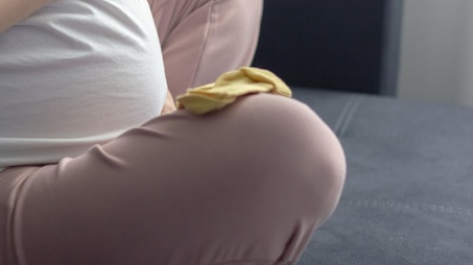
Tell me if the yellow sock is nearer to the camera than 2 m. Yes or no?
Yes
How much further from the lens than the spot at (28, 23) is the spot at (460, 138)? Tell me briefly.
0.52 m behind.
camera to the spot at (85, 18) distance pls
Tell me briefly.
About 1.65 m.
